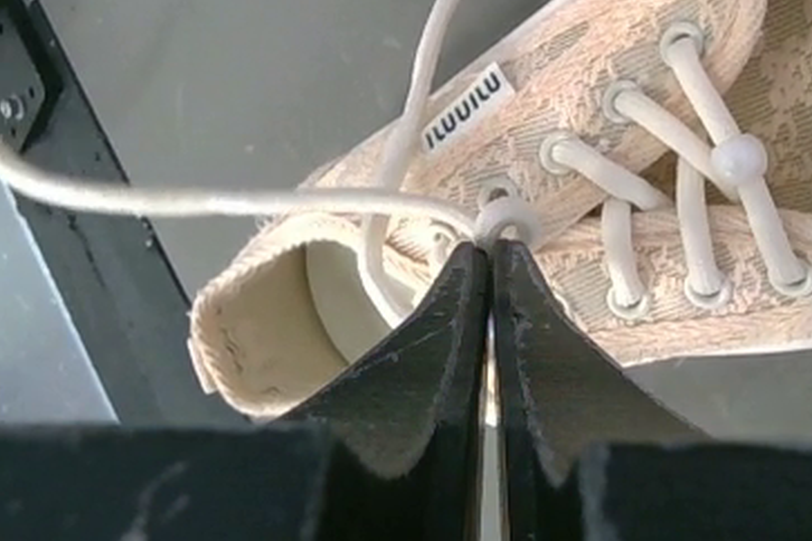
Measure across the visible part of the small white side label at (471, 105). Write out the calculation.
Actual size ~ 2.4 cm
Opposite edges: (424, 147), (505, 77)
Size in the image = sqrt((505 - 424)**2 + (147 - 77)**2) = 107 px
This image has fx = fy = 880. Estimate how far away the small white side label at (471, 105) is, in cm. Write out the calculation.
Depth = focal length * actual size / size in the image = 880 * 2.4 / 107 = 19.7 cm
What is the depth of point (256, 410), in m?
0.220
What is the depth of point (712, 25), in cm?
15.8
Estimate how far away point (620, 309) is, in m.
0.174
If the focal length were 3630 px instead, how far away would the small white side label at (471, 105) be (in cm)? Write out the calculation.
Depth = focal length * actual size / size in the image = 3630 * 2.4 / 107 = 81.4 cm
